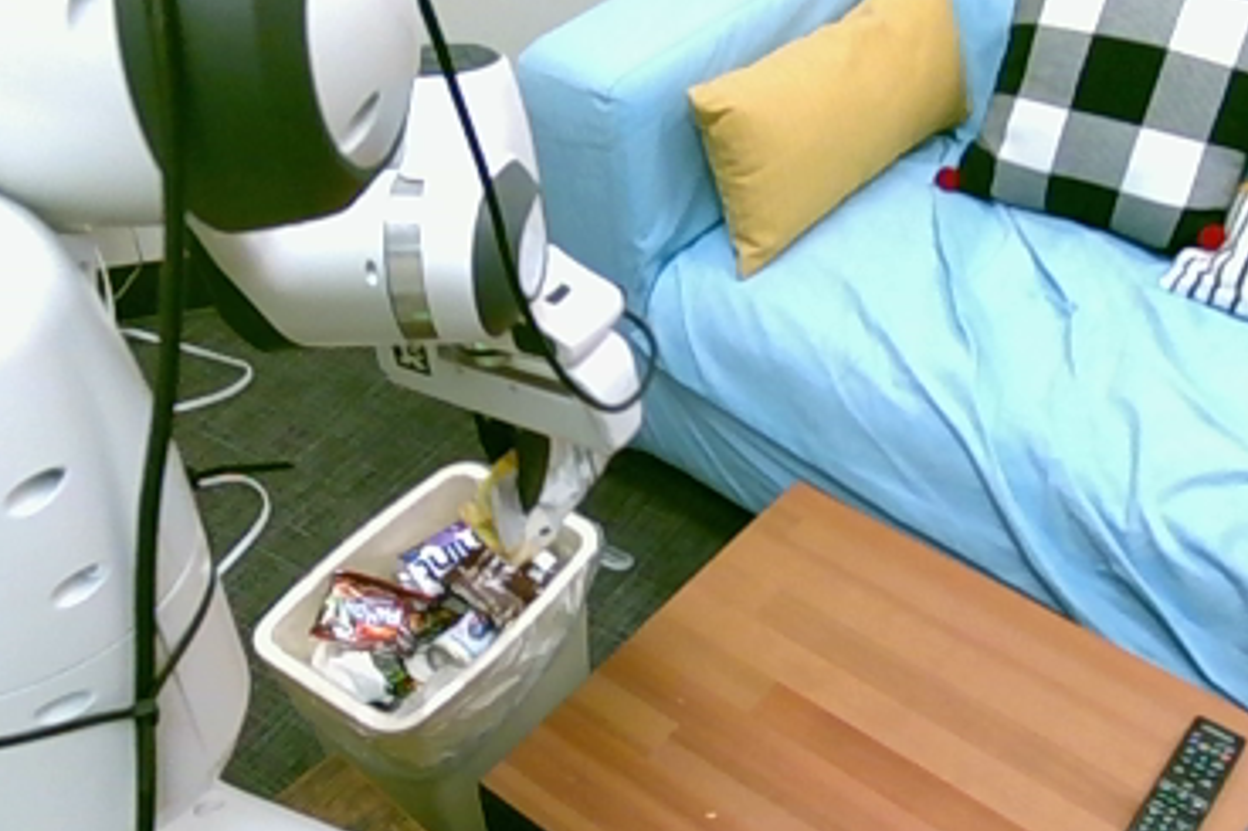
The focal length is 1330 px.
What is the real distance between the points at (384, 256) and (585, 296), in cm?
16.9
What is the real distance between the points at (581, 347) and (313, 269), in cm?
18.4
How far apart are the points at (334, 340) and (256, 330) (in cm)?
4.2
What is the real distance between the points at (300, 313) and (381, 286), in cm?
5.0
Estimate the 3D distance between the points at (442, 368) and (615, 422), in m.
0.136
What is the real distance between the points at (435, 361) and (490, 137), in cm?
21.2
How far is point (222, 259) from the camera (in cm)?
68.1
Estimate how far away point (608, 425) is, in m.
0.881
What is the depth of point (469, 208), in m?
0.715
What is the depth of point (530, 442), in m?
0.957
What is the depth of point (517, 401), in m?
0.912
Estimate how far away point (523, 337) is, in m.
0.842
